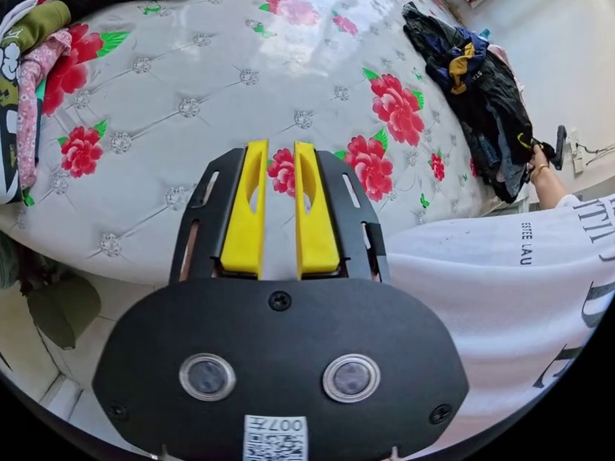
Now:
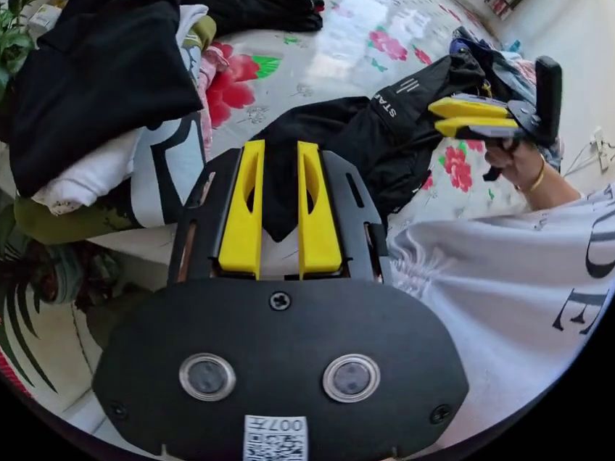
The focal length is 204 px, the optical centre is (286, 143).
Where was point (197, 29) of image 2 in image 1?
[29, 22]
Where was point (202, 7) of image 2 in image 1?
[33, 1]
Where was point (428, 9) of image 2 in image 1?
out of view
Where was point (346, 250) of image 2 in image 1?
on the gripper
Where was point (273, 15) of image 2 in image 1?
out of view
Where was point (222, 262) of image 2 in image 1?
on the gripper
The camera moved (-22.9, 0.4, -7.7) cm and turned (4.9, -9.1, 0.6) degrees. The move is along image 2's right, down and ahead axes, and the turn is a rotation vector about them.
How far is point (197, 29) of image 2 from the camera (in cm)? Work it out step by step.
In image 1: (29, 22)
Lens distortion: too large to triangulate
Depth by eye ≈ 25.4 cm
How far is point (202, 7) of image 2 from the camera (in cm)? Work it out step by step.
In image 1: (33, 1)
Lens distortion: too large to triangulate
Depth by eye ≈ 23.8 cm
